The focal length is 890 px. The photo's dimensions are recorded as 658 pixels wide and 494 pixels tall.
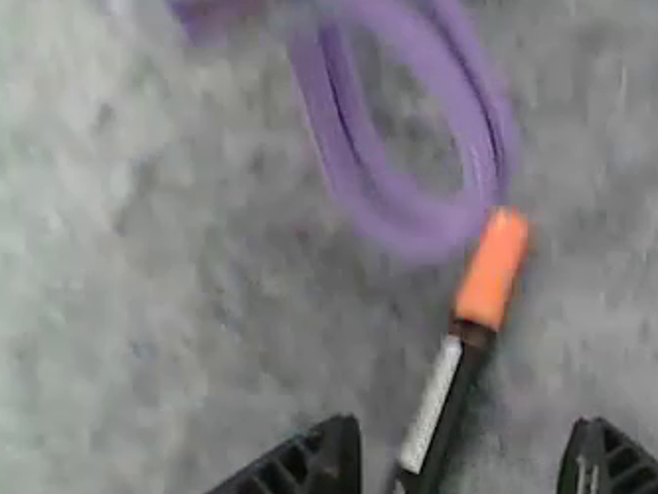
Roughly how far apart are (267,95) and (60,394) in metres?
0.091

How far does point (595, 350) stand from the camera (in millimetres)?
186

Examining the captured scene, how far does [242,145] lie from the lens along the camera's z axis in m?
0.235

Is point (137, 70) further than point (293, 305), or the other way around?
point (137, 70)

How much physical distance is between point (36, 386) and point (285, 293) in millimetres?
64

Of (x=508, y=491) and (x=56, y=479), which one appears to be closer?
(x=508, y=491)

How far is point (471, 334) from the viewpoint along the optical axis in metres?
0.187

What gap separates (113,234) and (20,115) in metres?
0.051

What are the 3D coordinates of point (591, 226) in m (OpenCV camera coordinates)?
(0.060, -0.005, 0.198)

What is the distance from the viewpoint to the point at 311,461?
0.120m

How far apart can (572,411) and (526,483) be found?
18mm

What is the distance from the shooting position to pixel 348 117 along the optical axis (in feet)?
0.746

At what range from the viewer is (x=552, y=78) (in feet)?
0.711

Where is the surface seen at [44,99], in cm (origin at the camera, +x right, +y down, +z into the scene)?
(-7.8, -4.0, 26.1)

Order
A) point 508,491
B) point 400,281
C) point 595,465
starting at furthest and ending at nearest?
point 400,281, point 508,491, point 595,465

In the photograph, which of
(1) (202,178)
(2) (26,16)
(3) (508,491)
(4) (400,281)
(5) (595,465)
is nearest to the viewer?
(5) (595,465)

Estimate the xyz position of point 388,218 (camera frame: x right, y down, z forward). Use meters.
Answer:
(0.014, -0.007, 0.214)

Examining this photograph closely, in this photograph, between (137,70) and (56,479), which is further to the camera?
(137,70)

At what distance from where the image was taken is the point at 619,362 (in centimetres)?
18.3

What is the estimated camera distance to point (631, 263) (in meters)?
0.191

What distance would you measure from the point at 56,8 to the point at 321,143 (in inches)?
3.84

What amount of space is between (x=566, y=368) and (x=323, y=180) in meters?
0.077

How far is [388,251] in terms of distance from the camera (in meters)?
0.211
